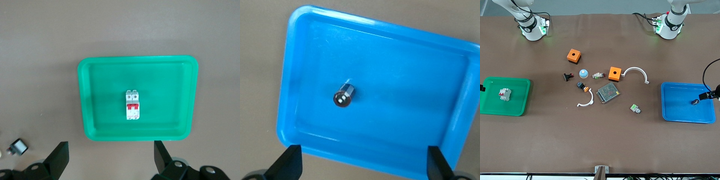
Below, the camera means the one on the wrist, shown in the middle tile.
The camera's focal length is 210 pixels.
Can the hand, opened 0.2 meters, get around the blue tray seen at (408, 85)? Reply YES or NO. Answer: NO
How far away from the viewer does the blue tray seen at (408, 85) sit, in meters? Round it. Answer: About 0.38 meters
